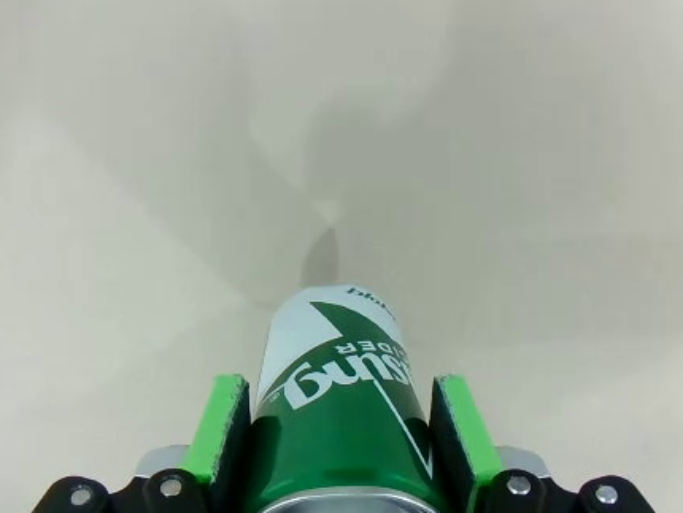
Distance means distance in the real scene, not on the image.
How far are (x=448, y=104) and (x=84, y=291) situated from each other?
0.19m

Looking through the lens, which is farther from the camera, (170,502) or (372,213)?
(372,213)

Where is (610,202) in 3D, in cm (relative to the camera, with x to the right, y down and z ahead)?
(13.6, -2.8, 26.7)

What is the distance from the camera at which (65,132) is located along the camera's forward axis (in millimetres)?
242

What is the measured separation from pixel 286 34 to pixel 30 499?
0.956 ft

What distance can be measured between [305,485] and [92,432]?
0.22 metres

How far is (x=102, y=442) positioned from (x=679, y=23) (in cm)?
37.8

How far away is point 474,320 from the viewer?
10.82 inches

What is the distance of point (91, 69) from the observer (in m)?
0.24

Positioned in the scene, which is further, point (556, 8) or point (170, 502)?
point (556, 8)

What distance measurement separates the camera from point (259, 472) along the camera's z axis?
0.11 metres

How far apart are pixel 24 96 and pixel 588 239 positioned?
28.5 cm

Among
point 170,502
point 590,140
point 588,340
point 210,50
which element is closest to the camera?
point 170,502

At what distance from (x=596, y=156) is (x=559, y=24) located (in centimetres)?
6.7

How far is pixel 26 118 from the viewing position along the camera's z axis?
9.41 inches

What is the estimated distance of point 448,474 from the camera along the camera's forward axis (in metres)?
0.12

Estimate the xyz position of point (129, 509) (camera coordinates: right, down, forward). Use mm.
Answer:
(-39, 46, 94)

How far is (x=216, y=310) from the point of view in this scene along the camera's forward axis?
0.27 m

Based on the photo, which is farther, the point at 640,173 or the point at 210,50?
the point at 640,173

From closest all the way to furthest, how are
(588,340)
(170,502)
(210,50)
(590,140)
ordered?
(170,502) < (210,50) < (590,140) < (588,340)

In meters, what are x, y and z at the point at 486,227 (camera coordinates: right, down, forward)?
(0.069, -0.014, 0.265)

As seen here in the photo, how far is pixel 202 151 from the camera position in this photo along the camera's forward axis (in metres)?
0.25

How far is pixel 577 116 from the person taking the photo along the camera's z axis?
25.6cm
